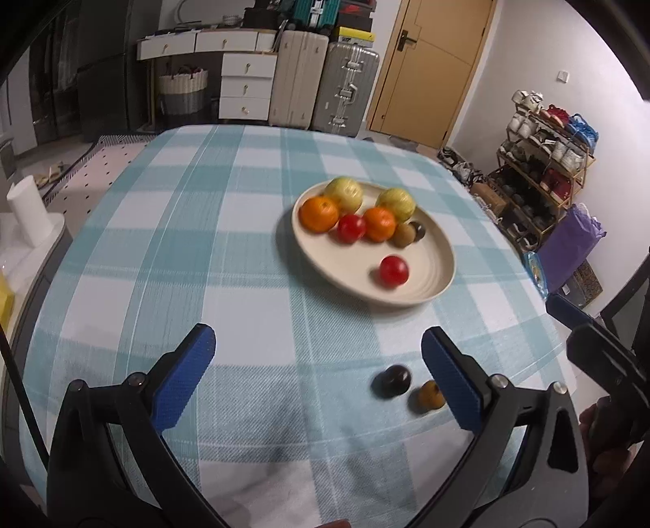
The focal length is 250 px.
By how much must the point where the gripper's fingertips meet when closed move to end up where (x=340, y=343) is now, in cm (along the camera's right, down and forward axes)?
(1.8, 4.0, 6.8)

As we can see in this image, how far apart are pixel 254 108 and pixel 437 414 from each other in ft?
5.757

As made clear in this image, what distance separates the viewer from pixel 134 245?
0.708 feet

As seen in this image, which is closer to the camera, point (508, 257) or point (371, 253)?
point (371, 253)

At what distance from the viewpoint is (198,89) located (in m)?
1.245

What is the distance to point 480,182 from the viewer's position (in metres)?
1.612

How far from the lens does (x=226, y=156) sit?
1.229 feet

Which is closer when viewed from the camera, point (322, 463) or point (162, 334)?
point (322, 463)

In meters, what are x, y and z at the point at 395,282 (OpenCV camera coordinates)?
(0.074, 0.027, 0.235)

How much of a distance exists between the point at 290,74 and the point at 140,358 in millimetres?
1650

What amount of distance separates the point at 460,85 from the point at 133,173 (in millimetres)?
2682

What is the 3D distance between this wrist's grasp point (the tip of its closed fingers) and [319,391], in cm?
7.7

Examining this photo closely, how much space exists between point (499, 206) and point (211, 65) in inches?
85.76

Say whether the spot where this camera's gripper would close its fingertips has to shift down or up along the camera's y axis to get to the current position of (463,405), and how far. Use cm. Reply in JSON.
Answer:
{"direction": "down", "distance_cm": 1.8}

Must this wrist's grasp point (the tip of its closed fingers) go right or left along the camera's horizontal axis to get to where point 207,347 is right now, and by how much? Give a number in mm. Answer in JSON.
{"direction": "left", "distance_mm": 51}

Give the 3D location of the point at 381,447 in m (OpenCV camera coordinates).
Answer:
(0.047, 0.144, 0.141)

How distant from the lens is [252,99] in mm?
1369

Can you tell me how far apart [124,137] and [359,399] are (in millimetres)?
2024

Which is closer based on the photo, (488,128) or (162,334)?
(162,334)

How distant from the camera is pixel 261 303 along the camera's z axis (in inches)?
8.27

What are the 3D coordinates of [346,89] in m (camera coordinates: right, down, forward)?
(0.179, -1.063, 1.364)

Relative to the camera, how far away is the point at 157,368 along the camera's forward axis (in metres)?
0.069

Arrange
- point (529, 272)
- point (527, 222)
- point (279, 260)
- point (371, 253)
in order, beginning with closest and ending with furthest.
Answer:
point (279, 260) < point (371, 253) < point (529, 272) < point (527, 222)

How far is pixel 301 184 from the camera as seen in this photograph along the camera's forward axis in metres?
0.354

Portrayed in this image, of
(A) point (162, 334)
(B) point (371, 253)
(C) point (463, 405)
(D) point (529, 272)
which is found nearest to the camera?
(C) point (463, 405)

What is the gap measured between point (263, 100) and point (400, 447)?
1.753 m

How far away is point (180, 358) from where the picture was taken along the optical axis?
0.078 m
